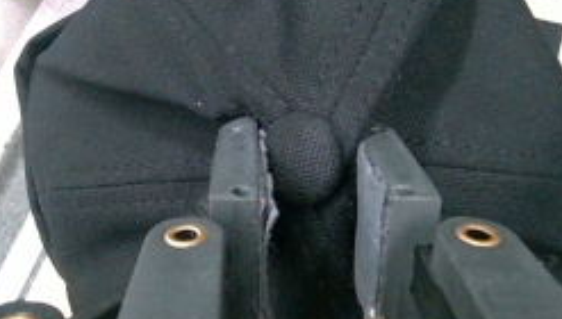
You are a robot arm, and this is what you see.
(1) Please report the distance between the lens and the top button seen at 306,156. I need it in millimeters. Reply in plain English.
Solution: From the viewpoint of this photo, the top button seen at 306,156 is 103 millimeters away.
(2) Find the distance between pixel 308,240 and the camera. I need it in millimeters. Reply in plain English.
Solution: From where the picture was taken, pixel 308,240 is about 108 millimeters away.
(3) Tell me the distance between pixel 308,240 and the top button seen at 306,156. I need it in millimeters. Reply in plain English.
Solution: Between pixel 308,240 and the top button seen at 306,156, the distance is 19 millimeters.
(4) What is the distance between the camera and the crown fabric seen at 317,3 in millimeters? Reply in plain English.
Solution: The crown fabric seen at 317,3 appears at a camera distance of 127 millimeters.
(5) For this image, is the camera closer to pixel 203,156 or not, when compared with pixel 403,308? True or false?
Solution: false
